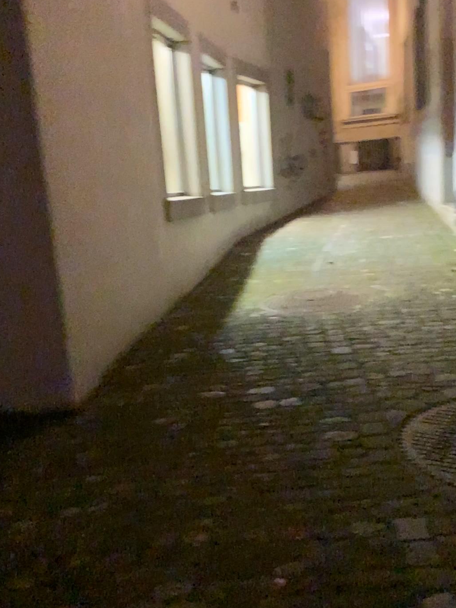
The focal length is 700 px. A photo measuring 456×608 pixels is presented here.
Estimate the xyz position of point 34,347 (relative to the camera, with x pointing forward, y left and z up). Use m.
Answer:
(3.16, 0.87, -0.20)

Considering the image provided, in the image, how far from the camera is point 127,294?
396cm

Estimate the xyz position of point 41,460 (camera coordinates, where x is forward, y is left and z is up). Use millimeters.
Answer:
(2721, 726, -611)

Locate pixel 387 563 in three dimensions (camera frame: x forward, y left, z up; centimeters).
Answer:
(185, -42, -69)

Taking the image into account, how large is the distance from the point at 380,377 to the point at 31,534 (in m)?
1.61

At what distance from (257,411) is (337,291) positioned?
1954 mm

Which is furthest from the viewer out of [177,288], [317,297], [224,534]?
[177,288]

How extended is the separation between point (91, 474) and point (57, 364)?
0.71 meters

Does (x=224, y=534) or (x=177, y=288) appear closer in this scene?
(x=224, y=534)

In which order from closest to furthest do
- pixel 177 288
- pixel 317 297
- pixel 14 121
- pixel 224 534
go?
pixel 224 534 < pixel 14 121 < pixel 317 297 < pixel 177 288

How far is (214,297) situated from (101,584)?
307 cm

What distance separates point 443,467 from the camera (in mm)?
2309

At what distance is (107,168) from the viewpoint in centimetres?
373

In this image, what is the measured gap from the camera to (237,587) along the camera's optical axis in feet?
5.97

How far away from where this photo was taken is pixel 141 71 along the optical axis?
429cm

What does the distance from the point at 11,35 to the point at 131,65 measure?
1.27 meters

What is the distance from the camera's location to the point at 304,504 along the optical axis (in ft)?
7.16

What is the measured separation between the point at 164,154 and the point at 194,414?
239 cm

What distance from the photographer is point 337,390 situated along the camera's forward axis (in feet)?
9.79

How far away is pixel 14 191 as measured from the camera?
3.04 metres

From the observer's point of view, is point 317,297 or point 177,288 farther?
point 177,288

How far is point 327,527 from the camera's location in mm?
2051
